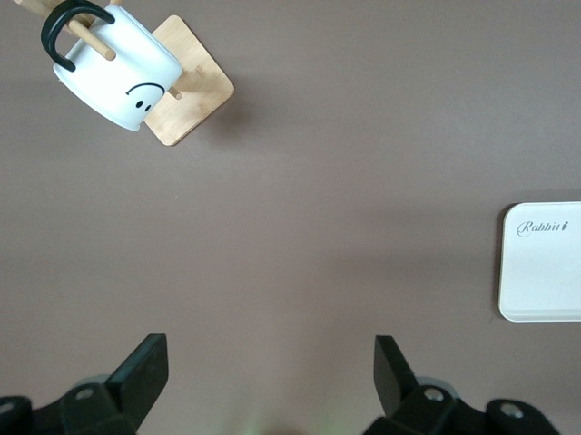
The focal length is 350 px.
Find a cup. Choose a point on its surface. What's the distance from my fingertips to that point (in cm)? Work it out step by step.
Where the fingertips would meet: pixel (271, 354), depth ≈ 16.4 cm
Cup: pixel (122, 86), depth ≈ 32.4 cm
Ahead = object depth - fingertip depth = 32.4 - 16.4 = 16.0 cm
Right of the fingertips ≈ -14.8 cm
Down from the fingertips ≈ -18.7 cm
Distance = sqrt(ahead^2 + right^2 + down^2) = sqrt(16.0^2 + (-14.8)^2 + (-18.7)^2) = 28.7 cm
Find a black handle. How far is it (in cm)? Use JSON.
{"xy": [59, 18], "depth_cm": 28.9}
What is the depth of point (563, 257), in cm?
62.7
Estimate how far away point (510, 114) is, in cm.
59.7
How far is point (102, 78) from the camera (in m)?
0.32
